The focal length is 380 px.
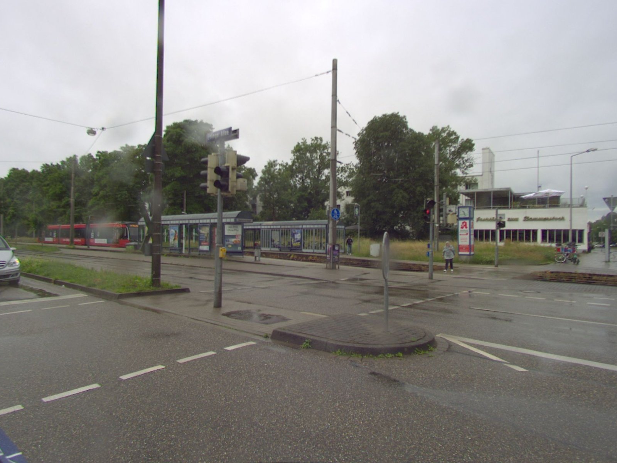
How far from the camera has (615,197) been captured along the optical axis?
68.7 ft

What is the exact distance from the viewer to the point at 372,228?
54.0m

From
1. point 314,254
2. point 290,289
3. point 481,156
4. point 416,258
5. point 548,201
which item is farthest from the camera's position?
point 481,156

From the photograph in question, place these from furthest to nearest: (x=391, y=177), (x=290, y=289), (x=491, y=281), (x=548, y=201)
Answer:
(x=391, y=177), (x=548, y=201), (x=491, y=281), (x=290, y=289)

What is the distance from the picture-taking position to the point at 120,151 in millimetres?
64116

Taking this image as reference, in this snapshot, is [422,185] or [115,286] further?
[422,185]

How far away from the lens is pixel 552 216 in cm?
4525

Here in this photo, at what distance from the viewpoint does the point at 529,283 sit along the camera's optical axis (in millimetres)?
15281

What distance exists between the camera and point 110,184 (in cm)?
6282

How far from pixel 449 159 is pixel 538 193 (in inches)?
653

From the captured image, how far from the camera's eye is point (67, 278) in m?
11.5

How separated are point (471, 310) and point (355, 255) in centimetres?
980

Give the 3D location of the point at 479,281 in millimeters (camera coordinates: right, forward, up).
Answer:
(6886, 15966, -1951)

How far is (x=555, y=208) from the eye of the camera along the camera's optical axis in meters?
45.1

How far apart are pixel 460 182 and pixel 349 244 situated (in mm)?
39388

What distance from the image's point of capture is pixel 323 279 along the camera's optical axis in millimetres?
16461

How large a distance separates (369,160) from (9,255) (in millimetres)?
45128

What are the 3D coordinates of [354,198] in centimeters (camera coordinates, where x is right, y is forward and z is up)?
(654, 5493, 455)

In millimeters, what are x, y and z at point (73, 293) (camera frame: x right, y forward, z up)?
(-6097, 9662, -1569)

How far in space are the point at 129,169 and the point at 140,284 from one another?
6360cm

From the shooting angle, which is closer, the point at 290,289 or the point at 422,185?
the point at 290,289

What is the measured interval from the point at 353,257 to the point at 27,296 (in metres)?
25.3

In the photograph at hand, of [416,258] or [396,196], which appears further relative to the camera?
[396,196]
